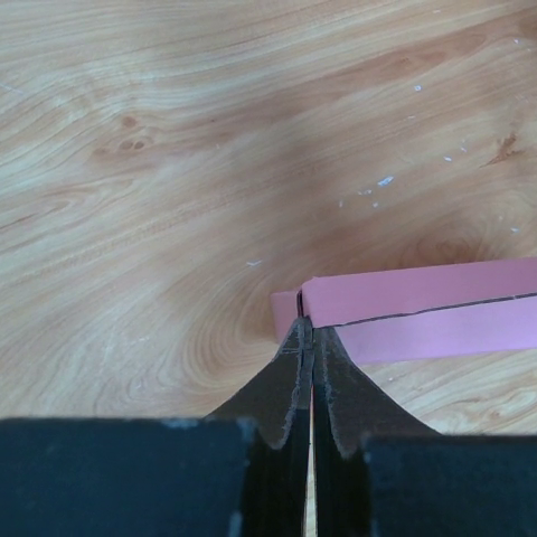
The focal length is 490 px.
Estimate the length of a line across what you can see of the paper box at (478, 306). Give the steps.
Real size ~ 3.0 cm
Edges: (475, 263), (483, 351)
Size in the image = sqrt((483 - 475)**2 + (351 - 263)**2) = 88 px
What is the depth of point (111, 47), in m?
0.218
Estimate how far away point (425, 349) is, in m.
0.158
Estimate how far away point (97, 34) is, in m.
0.217
